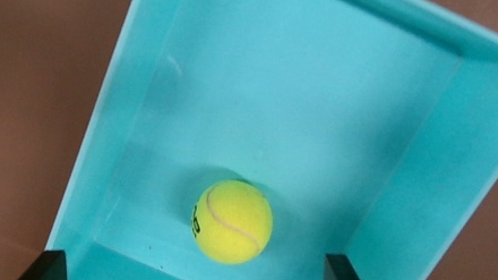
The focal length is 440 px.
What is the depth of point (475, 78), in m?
0.313
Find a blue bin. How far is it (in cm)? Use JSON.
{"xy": [316, 91], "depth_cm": 35.6}
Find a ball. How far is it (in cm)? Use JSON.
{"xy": [233, 222], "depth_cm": 32.9}
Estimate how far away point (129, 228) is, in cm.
40.7
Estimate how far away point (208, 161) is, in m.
0.382
